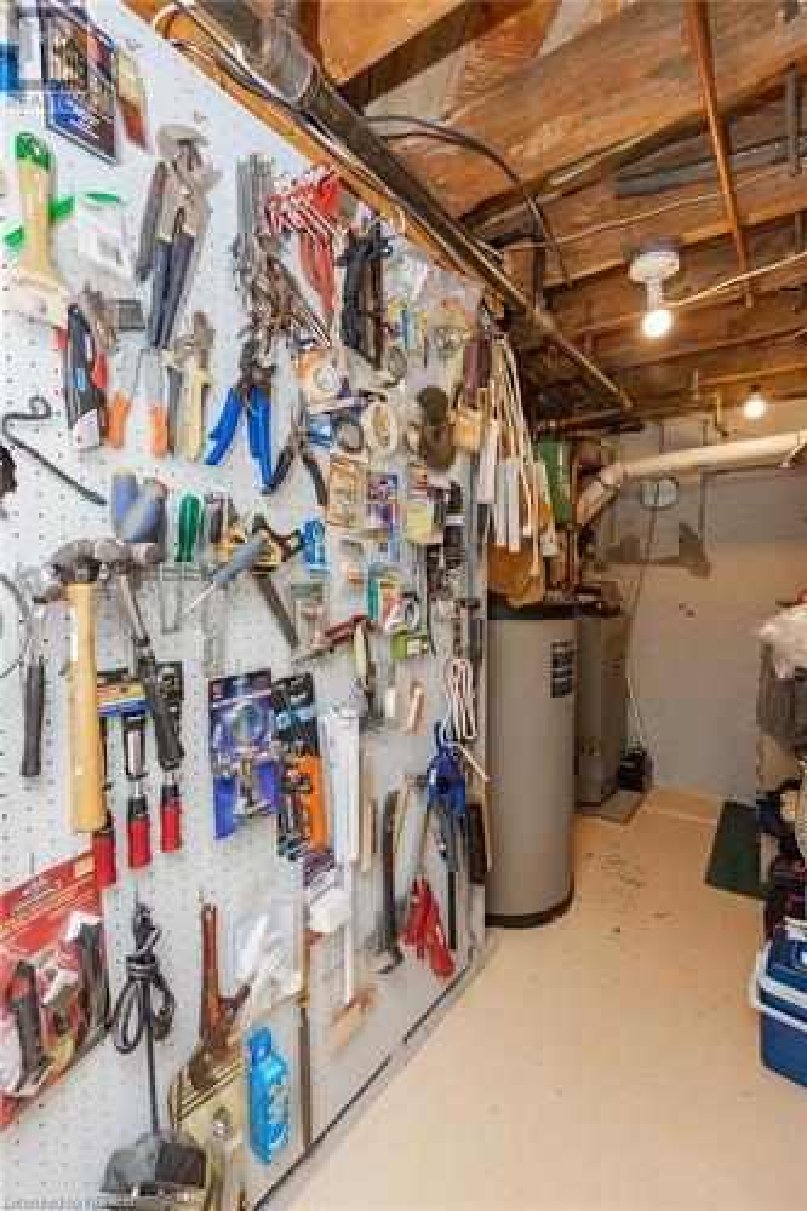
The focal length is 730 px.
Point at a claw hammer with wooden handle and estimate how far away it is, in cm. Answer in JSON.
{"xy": [83, 686], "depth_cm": 82.5}
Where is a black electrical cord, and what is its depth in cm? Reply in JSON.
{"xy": [141, 1001], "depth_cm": 94.1}
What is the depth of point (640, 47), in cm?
111.8
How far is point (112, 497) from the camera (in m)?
0.899
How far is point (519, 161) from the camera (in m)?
1.351
